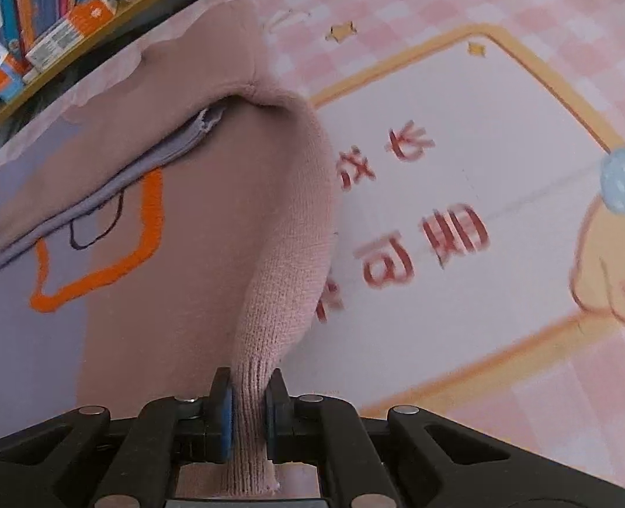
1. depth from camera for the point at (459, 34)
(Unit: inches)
10.3 inches
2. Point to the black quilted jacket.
I can't find the black quilted jacket in this picture.
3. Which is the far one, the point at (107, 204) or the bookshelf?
the bookshelf
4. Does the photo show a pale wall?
nope
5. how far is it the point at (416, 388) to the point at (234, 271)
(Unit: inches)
3.9 inches
